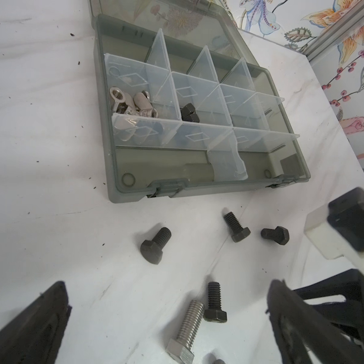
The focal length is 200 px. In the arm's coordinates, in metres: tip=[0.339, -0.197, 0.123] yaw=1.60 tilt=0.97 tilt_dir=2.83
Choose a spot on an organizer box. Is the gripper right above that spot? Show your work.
Organizer box: pixel (107, 126)
Going straight down, the gripper lands at: (112, 285)
Error right in the picture ≈ -0.027 m
Error up in the picture ≈ 0.126 m
Picture right, in the arm's axes = (cos(yaw), sin(yaw)) = (cos(1.60), sin(1.60)) = (-0.029, 1.000)
Picture up, in the arm's axes = (-sin(yaw), cos(yaw)) = (-1.000, -0.029)
Move = error right × picture right + error up × picture up = -0.027 × (-0.029, 1.000) + 0.126 × (-1.000, -0.029) = (-0.125, -0.031) m
Target = tip + move = (0.339, -0.197) + (-0.125, -0.031) = (0.214, -0.228) m
Length of the move = √((-0.125)² + (-0.031)²) = 0.129 m
Lined up (within 0.02 m)? 0.129 ≥ 0.02, so no
